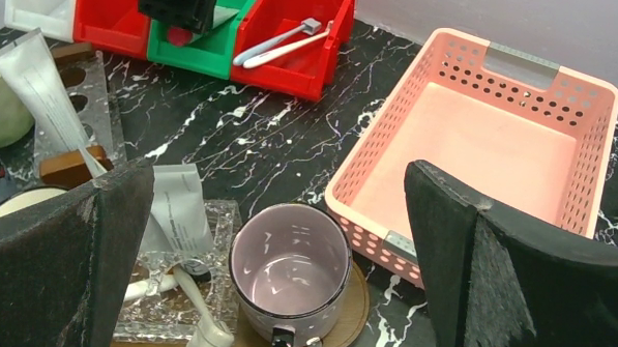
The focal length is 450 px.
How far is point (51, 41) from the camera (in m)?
0.669
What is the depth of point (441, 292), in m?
0.113
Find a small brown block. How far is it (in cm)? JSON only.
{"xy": [62, 169], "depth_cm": 42.0}
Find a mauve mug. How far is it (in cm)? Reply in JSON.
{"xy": [291, 251], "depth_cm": 38.7}
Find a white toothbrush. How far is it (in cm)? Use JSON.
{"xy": [278, 52], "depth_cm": 57.7}
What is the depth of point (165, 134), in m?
0.547
